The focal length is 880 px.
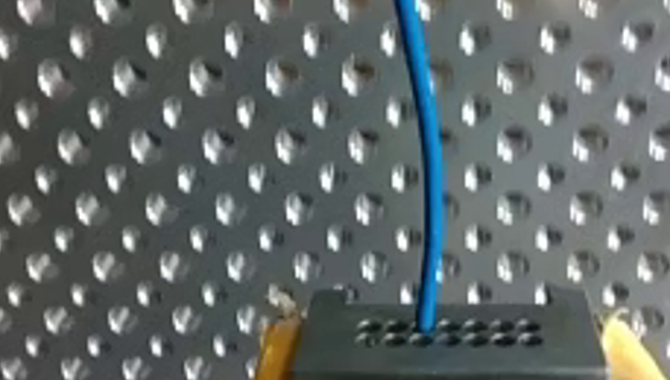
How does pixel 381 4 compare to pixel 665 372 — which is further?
pixel 665 372

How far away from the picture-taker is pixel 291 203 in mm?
253

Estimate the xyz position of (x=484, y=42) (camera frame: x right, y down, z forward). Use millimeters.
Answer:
(38, -37, 222)

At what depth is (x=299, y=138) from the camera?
0.798ft

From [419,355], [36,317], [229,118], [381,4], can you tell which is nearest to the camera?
[419,355]

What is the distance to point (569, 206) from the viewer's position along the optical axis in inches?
9.43

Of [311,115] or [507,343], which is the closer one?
[507,343]

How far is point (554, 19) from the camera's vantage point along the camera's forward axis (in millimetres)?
215

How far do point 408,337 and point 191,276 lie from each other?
159mm

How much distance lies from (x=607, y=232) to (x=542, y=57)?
5.6cm

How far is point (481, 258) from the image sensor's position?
25.1 cm

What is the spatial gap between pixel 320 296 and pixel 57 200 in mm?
152

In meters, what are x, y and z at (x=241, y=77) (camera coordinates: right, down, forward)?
(-0.024, -0.029, 0.235)

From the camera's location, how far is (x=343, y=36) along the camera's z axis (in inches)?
8.88

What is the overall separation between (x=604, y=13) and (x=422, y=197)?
7.0 cm

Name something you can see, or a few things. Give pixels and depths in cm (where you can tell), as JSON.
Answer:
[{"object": "blue cable", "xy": [434, 135]}, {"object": "connector", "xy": [449, 363], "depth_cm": 11.3}]

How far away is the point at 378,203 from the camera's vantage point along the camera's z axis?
0.249 metres

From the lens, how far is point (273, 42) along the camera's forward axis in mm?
229
